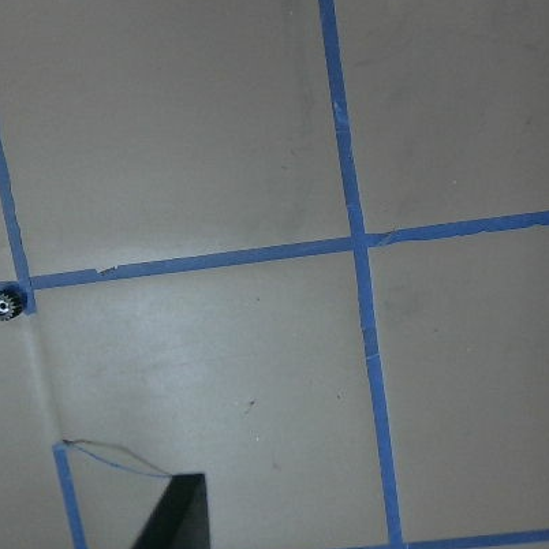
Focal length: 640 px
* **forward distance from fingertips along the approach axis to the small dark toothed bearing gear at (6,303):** 297 millimeters.
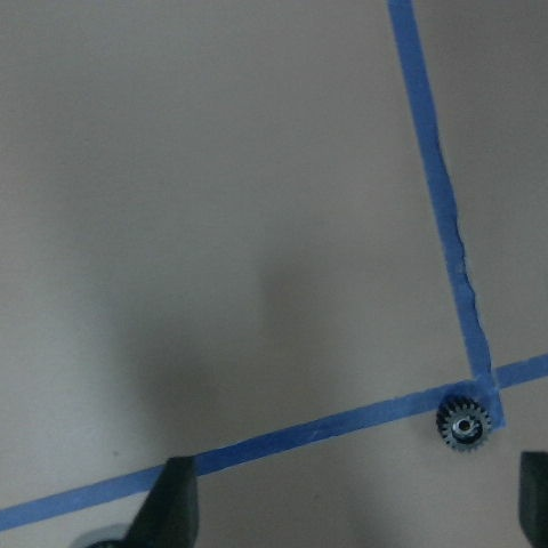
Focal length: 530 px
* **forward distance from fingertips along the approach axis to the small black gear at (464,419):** 67 millimeters.
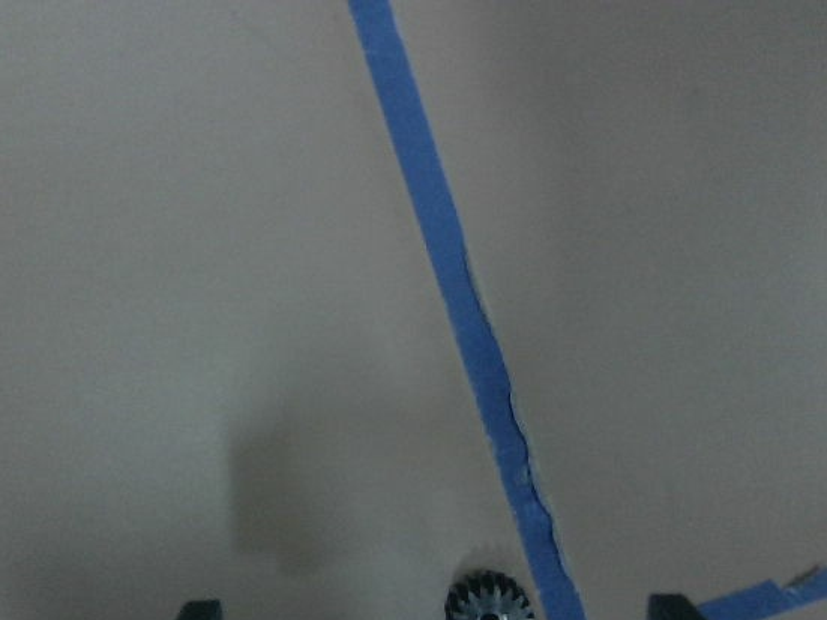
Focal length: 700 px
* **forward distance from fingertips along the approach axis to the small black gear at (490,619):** 18 millimeters.
